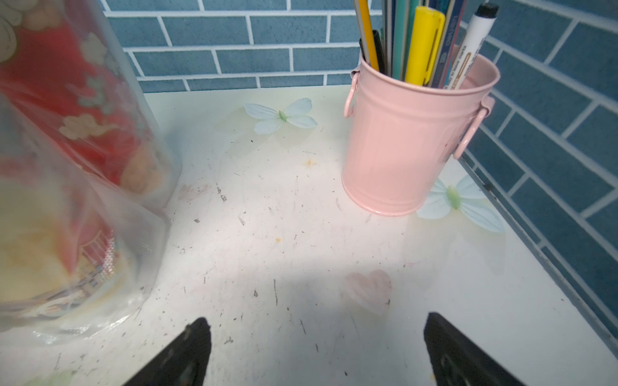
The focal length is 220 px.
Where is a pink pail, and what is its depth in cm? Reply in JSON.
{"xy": [411, 144], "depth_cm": 15.9}
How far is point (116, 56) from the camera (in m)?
0.16
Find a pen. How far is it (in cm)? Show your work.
Pixel: (425, 43)
Edge pixels: (410, 44), (438, 48)
Size in pixels = √((438 − 410)² + (48 − 44)²) = 28 px
Real size ≈ 1.6 cm
Depth = focal length × real size ÷ size in pixels = 220 × 1.6 ÷ 28 = 12.6 cm
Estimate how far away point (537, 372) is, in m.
0.14
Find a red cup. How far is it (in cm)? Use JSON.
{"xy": [67, 99], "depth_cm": 13.6}
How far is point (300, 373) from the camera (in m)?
0.14
